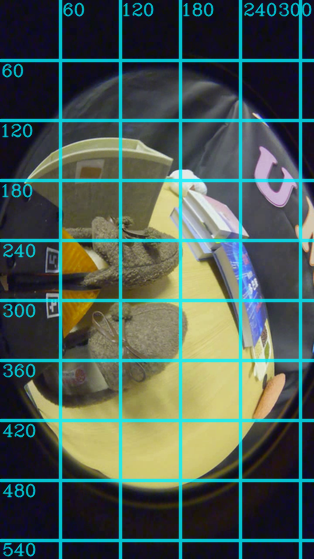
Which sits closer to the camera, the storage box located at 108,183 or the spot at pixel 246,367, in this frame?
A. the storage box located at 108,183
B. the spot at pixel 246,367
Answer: A. the storage box located at 108,183
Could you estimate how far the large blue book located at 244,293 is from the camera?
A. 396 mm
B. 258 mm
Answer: B. 258 mm
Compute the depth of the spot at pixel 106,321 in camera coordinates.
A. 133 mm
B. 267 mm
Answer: A. 133 mm
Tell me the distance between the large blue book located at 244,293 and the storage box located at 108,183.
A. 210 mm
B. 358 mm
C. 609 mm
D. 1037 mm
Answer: B. 358 mm
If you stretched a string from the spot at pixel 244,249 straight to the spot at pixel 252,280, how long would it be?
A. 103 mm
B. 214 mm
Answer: A. 103 mm
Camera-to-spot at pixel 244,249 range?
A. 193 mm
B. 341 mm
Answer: B. 341 mm
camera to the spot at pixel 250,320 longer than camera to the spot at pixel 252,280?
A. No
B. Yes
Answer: A. No
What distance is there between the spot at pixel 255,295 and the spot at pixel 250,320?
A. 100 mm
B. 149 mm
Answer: A. 100 mm
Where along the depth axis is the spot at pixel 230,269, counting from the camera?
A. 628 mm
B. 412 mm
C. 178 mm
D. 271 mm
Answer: D. 271 mm
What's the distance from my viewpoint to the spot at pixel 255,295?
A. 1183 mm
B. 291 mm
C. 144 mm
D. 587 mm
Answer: B. 291 mm
